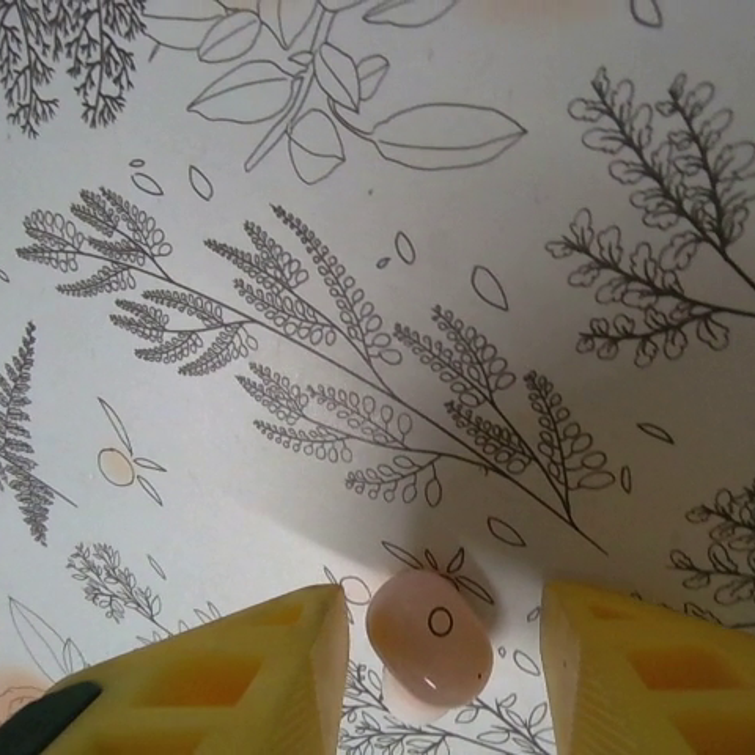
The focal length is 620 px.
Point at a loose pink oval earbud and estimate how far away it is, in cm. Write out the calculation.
Location: (430, 636)
Opposite edges: (382, 584), (478, 694)
Span in the image = √((478 − 382)² + (694 − 584)²) = 146 px
Real span ≈ 2.2 cm
Distance from the camera = focal length × real span ÷ span in the image = 620 × 2.2 ÷ 146 = 9.3 cm
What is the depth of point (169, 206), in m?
0.097
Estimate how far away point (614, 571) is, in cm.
8.9
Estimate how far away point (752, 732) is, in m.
0.059
